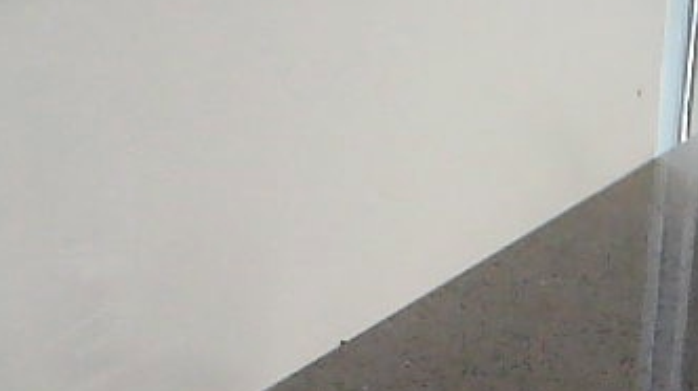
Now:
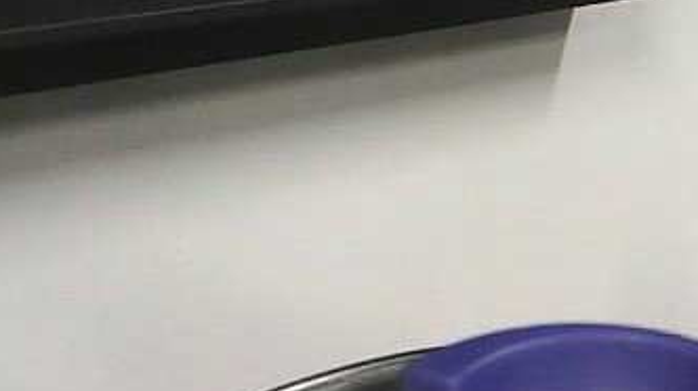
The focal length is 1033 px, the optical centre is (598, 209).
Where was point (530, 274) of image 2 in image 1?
[214, 146]
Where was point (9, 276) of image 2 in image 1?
out of view
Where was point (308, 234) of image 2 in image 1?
out of view
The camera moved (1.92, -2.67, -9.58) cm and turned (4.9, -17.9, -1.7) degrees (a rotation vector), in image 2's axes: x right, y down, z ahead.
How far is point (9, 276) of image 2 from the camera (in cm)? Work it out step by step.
In image 1: out of view, so can't triangulate
Estimated depth ≈ 42.1 cm
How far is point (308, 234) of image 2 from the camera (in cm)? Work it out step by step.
In image 1: out of view, so can't triangulate
Estimated depth ≈ 50.2 cm
